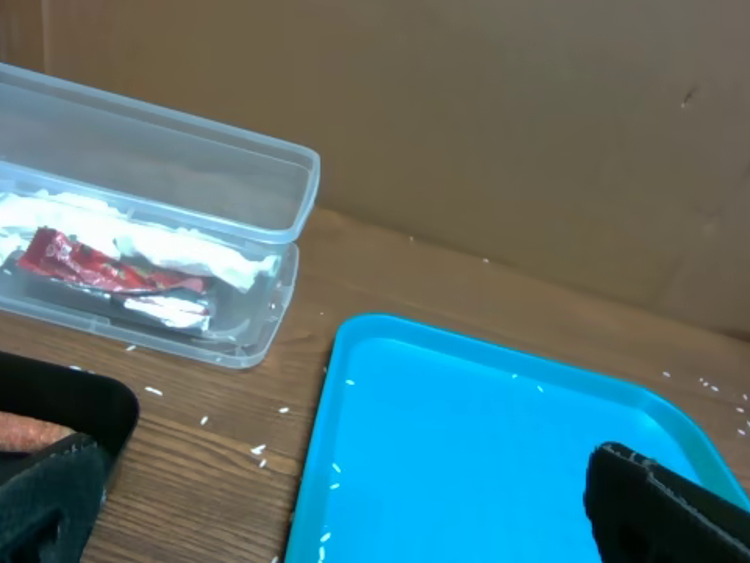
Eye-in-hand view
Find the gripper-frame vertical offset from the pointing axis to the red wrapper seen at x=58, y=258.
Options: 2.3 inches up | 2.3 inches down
2.3 inches down
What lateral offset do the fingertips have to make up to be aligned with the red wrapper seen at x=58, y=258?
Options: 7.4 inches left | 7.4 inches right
7.4 inches left
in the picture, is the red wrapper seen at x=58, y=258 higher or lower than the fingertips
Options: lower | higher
higher
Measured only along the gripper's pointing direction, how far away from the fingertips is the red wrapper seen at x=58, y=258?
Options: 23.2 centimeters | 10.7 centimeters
23.2 centimeters
